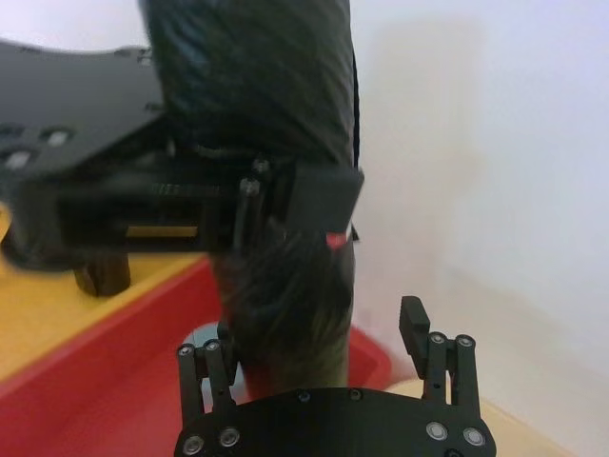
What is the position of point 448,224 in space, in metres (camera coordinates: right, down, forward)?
(0.080, -0.002, 0.210)

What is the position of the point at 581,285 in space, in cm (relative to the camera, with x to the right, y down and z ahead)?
(13.3, 2.7, 17.9)

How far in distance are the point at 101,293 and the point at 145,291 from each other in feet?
0.30

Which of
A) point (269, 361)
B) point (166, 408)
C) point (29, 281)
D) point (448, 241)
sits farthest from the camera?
point (29, 281)

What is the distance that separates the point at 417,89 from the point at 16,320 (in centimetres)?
36.6

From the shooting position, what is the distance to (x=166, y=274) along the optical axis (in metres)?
0.30

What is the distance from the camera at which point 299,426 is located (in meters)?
0.10

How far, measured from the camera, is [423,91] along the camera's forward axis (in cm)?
18.8

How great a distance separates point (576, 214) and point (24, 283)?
43.3 centimetres

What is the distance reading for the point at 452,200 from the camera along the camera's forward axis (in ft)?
0.67

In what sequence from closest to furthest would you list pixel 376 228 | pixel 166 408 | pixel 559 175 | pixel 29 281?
1. pixel 559 175
2. pixel 376 228
3. pixel 166 408
4. pixel 29 281

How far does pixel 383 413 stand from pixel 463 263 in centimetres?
13.3

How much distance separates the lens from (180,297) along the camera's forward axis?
30.7 cm

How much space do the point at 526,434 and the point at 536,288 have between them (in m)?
0.10

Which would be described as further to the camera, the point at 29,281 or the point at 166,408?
the point at 29,281

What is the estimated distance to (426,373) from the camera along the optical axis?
13.5 centimetres

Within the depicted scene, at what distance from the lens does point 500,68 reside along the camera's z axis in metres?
0.16

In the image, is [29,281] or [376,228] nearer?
[376,228]

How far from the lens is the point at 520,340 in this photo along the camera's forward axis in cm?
21.2

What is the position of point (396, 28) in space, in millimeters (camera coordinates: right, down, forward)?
(45, -100, 184)

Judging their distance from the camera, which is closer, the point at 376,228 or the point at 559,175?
the point at 559,175

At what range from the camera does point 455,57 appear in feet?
0.57

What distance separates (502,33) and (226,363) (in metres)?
0.18
